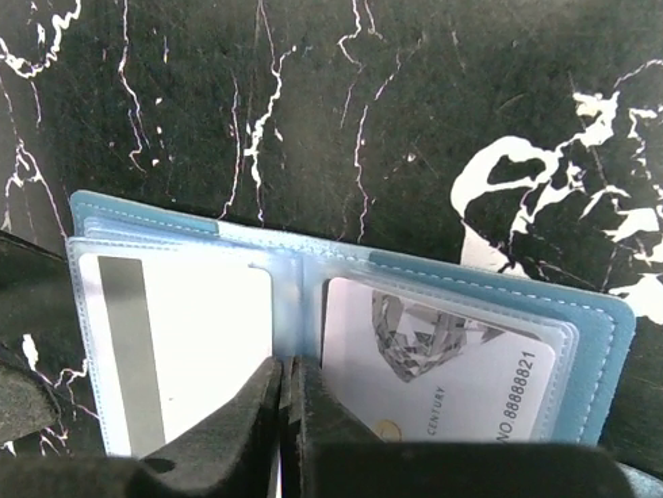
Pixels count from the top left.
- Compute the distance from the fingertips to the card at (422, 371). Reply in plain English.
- Around 41 mm to the card at (422, 371).
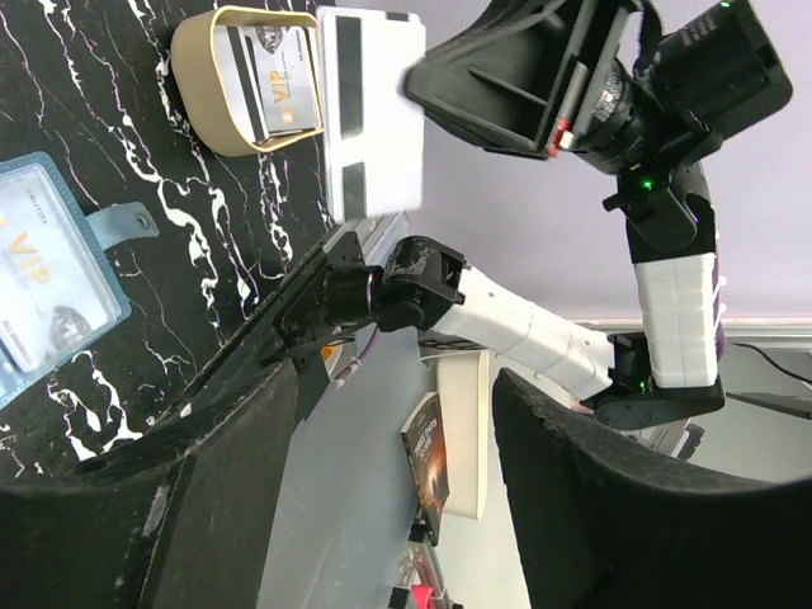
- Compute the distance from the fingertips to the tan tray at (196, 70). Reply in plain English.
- Around 295 mm to the tan tray.
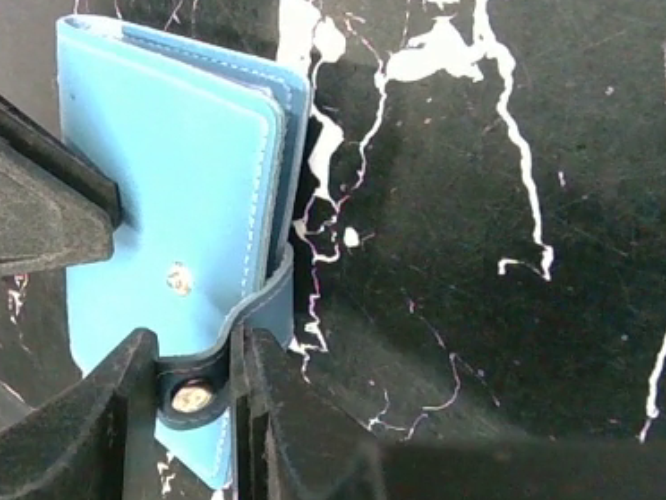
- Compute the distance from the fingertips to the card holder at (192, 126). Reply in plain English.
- Around 45 mm to the card holder.
